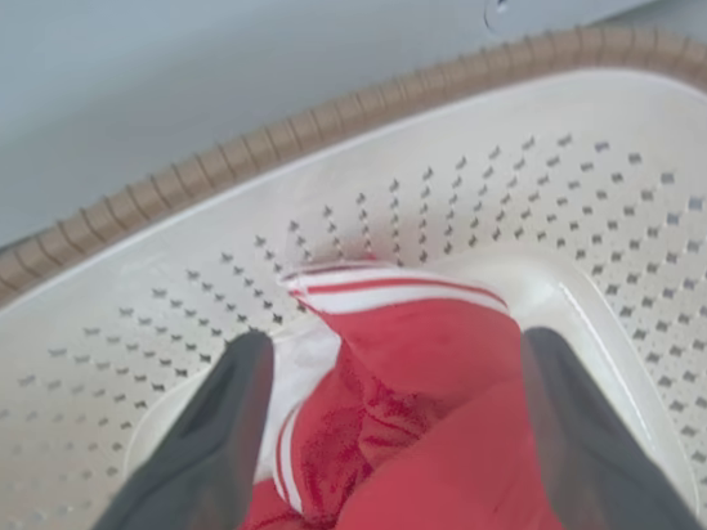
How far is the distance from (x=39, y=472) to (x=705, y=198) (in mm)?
254

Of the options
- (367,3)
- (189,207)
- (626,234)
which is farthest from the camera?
(626,234)

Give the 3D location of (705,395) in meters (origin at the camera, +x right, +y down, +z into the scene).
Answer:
(0.160, 0.059, 0.274)

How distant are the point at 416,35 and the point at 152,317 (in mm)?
143

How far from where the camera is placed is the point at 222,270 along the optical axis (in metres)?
0.213

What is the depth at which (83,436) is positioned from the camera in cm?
23.3

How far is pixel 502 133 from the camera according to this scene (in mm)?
207

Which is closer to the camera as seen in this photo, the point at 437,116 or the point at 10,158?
the point at 437,116

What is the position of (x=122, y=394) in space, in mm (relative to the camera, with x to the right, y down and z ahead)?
(-86, 48, 243)

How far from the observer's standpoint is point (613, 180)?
244 millimetres

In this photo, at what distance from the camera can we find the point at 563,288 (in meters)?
0.313

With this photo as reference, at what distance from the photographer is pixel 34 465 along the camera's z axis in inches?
8.41

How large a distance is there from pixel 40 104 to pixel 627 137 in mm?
197

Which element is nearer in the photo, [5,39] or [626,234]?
[5,39]

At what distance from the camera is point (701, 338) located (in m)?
0.267

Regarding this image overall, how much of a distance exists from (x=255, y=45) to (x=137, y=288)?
0.301 ft

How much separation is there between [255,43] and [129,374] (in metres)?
0.125

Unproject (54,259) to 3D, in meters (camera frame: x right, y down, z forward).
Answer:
(-0.075, -0.001, 0.168)

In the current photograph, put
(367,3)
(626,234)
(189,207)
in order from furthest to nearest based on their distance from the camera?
(626,234) > (367,3) > (189,207)

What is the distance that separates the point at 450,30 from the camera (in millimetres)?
254

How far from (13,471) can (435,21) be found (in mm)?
213

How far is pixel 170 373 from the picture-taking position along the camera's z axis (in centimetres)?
25.2

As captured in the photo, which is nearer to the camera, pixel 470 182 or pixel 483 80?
pixel 483 80
